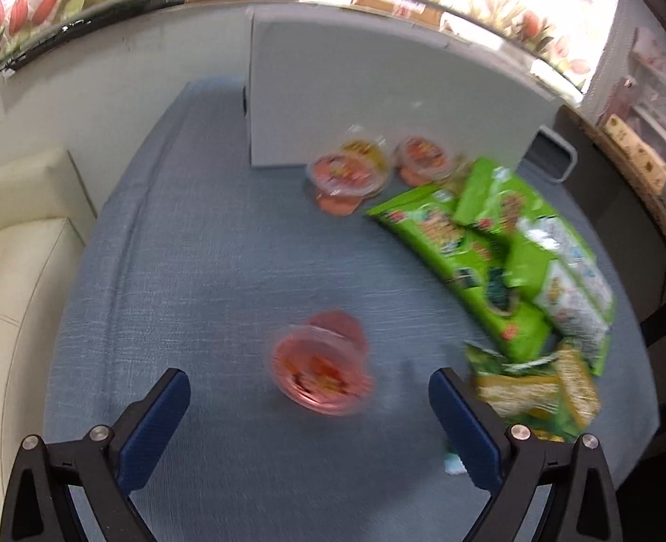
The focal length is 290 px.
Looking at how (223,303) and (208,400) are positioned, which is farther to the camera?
(223,303)

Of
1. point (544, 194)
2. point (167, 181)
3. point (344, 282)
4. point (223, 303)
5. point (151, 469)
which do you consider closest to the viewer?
point (151, 469)

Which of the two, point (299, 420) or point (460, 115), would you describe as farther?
point (460, 115)

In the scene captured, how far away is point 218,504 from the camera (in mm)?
88

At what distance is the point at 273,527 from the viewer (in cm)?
8.7

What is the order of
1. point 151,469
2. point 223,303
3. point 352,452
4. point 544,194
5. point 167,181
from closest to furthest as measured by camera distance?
point 151,469 → point 352,452 → point 223,303 → point 167,181 → point 544,194

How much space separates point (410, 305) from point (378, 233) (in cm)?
5.5

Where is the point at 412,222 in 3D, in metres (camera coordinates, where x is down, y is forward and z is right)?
(-0.031, 0.179, 0.051)

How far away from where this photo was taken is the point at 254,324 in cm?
14.1

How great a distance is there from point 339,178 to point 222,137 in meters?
0.139

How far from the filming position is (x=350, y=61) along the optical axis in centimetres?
15.7

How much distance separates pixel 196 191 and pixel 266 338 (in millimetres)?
125

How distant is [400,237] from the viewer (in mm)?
194

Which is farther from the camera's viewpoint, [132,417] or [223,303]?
[223,303]

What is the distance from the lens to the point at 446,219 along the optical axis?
190 mm

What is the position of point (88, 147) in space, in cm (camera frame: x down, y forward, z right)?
(-30.4, 45.0, -56.2)

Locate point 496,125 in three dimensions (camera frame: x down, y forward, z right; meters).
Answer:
(-0.138, 0.219, 0.157)

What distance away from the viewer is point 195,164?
0.207 metres

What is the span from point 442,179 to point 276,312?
0.540 feet

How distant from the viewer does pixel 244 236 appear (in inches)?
6.76

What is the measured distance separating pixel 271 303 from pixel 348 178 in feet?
0.297

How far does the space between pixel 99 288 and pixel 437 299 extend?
0.207 metres

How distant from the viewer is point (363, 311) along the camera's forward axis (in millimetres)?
157
